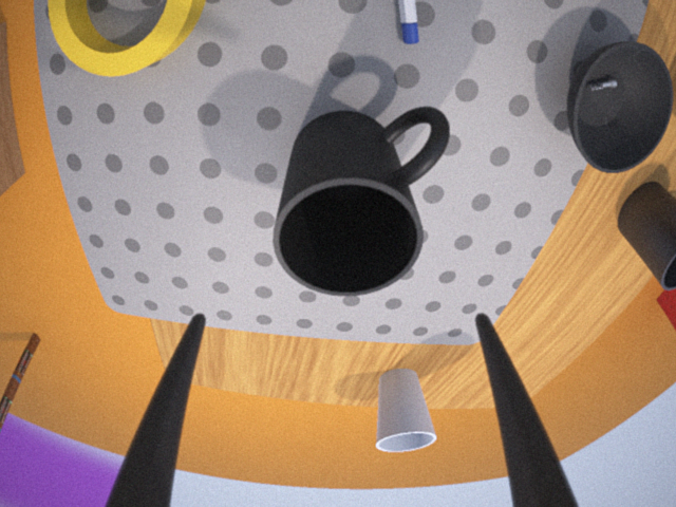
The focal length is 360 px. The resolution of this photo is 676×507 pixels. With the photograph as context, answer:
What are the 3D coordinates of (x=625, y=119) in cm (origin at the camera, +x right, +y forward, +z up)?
(22.4, 20.0, 10.5)

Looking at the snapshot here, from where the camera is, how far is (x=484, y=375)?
0.453m

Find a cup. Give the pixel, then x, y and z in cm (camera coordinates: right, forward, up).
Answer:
[402, 413], at (7.3, 37.3, -18.2)

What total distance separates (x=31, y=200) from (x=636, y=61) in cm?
168.0

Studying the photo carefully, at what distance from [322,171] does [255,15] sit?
0.115 m

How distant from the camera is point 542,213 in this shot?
27.3cm

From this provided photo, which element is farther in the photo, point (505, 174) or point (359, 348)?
point (359, 348)

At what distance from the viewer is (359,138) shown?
7.20 inches

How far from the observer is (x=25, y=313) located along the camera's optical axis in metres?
1.508

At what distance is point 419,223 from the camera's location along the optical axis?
0.537ft

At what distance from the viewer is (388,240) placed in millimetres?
210

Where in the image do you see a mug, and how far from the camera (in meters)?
[354, 219], 0.245 meters

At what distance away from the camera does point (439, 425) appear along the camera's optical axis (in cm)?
235.6

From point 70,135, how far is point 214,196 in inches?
5.32

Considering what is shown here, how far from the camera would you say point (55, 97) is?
19.3 centimetres

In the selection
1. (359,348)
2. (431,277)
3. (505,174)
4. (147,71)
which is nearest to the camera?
(147,71)

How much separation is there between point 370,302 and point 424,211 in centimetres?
11.2

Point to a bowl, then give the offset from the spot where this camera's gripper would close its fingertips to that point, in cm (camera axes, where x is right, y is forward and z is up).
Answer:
[621,109], offset (22.0, 10.1, 13.2)

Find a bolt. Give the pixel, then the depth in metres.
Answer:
(601,85), 0.185 metres

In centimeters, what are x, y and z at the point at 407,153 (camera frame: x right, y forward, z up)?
(4.8, 24.0, 7.0)

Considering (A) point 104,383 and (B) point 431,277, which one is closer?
(B) point 431,277
